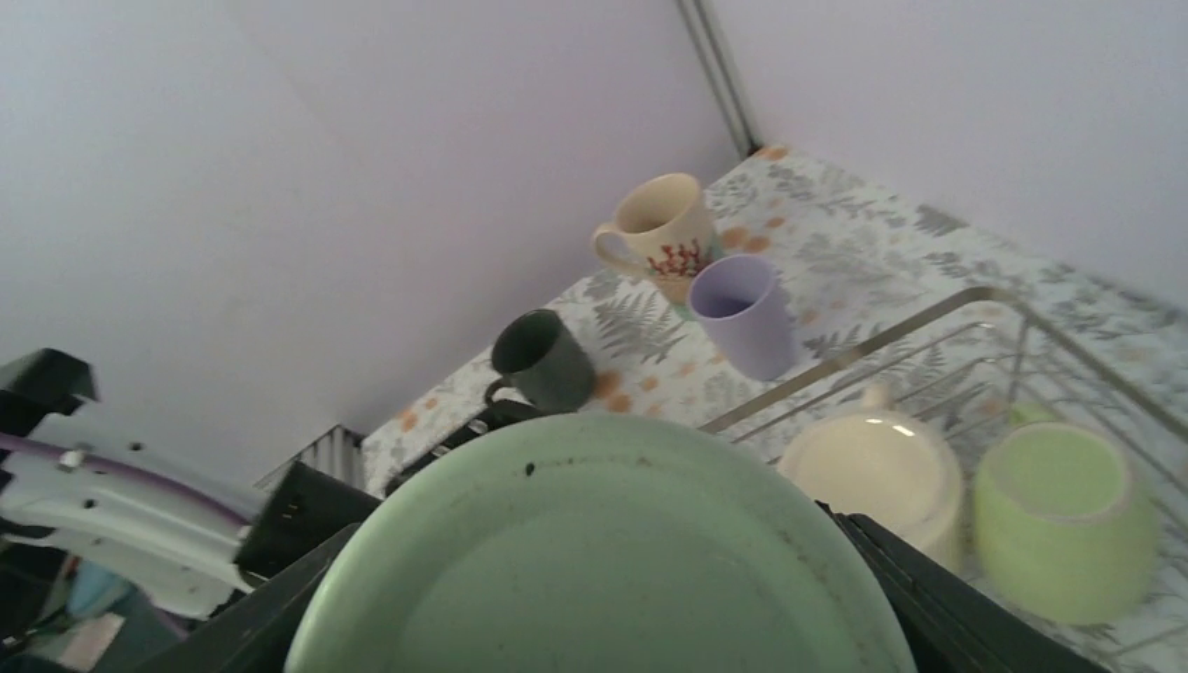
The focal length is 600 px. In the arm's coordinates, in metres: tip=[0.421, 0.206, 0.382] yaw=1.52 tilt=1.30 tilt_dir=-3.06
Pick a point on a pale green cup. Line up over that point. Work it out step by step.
Pale green cup: pixel (1066, 526)
Where the gripper would land: (608, 556)
Offset right in the picture ≈ 0.117 m
Offset up in the picture ≈ 0.100 m
Picture right, in the arm's axes = (cos(yaw), sin(yaw)) = (cos(1.52), sin(1.52)) = (0.051, 0.999)
Picture up, in the arm's axes = (-sin(yaw), cos(yaw)) = (-0.999, 0.051)
Move = offset right * picture right + offset up * picture up = 0.117 * (0.051, 0.999) + 0.100 * (-0.999, 0.051) = (-0.094, 0.122) m
Target = tip + move = (0.421, 0.206) + (-0.094, 0.122) = (0.327, 0.328) m
Distance to move = sqrt((-0.094)^2 + 0.122^2) = 0.154 m
Lined up to begin with (within 0.02 m)? 0.154 >= 0.02, so no
